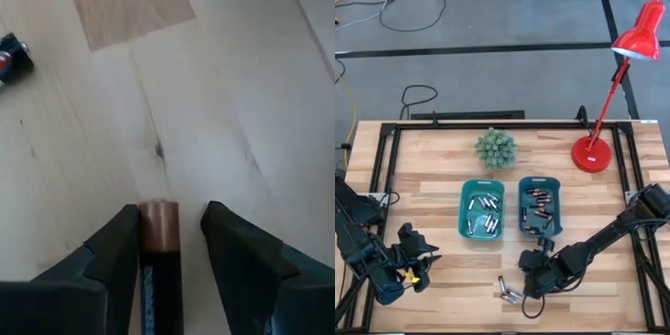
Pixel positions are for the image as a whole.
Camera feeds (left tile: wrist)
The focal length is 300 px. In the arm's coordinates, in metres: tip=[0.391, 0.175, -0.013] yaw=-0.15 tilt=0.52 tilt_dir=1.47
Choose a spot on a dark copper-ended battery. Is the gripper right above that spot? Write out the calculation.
Dark copper-ended battery: at (158, 244)
Where the gripper would land: (171, 222)
Offset right in the picture ≈ -0.005 m
Offset up in the picture ≈ -0.007 m
Picture right, in the arm's axes = (cos(yaw), sin(yaw)) = (cos(-0.15), sin(-0.15)) = (0.989, -0.149)
Picture up, in the arm's axes = (-sin(yaw), cos(yaw)) = (0.149, 0.989)
Move = offset right * picture right + offset up * picture up = -0.005 * (0.989, -0.149) + (-0.007) * (0.149, 0.989) = (-0.006, -0.006) m
New position = tip + move = (0.391, 0.175) + (-0.006, -0.006) = (0.385, 0.169) m
Length of the move = sqrt((-0.006)^2 + (-0.006)^2) = 0.008 m
Lined up (within 0.02 m)? 0.008 < 0.02, so yes
